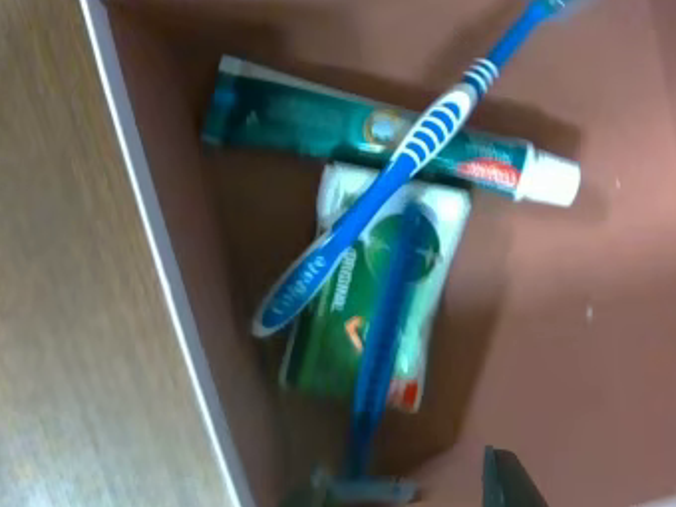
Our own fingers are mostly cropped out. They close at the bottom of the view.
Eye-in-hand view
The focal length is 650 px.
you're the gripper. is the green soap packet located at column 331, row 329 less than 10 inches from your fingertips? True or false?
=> True.
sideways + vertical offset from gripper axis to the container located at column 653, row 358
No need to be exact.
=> To line the gripper up with the container located at column 653, row 358 in its own frame, it should move 5 inches right and 3 inches down.
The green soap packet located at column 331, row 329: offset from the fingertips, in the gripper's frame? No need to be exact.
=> Shift 1 inch left, 2 inches down and 5 inches forward.
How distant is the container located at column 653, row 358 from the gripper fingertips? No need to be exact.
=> My estimate: 9 inches.
